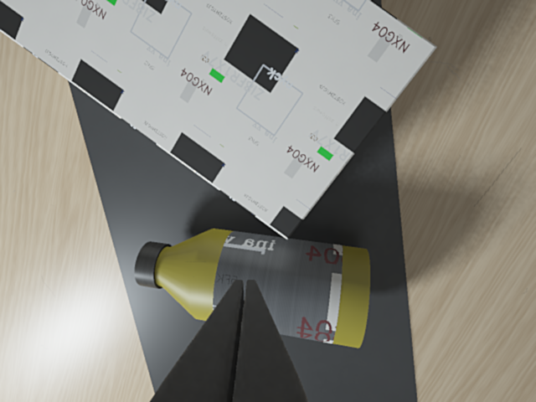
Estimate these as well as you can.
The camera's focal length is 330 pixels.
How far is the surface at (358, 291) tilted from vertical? 57°
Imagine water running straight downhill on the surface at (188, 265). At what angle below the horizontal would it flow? 44°
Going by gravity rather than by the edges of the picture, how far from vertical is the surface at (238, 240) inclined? 13°
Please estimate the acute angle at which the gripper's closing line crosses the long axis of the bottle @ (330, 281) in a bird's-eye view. 5°
